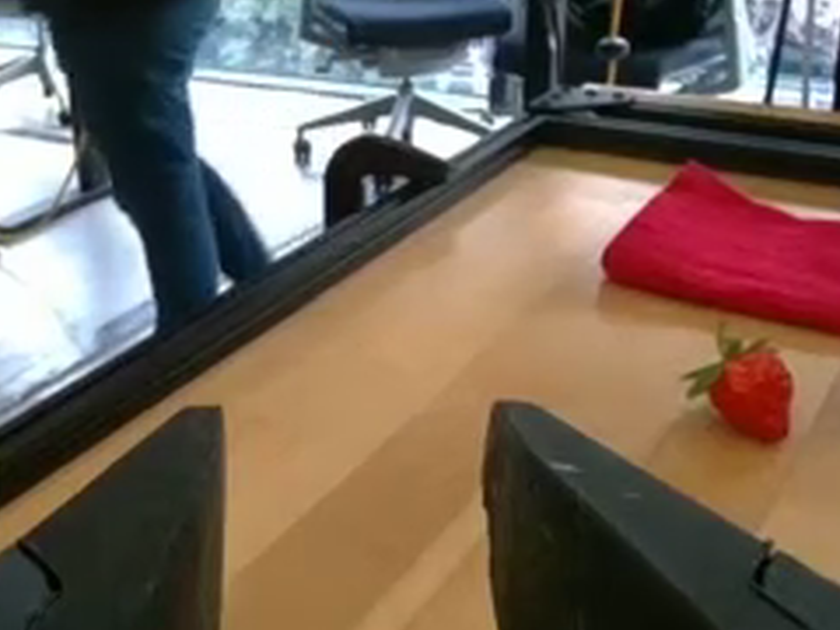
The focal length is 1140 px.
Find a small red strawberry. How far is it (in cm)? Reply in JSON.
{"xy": [743, 383], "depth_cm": 45.5}
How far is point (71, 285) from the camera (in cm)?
270.9
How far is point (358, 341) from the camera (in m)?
0.556
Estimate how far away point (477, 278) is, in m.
0.615
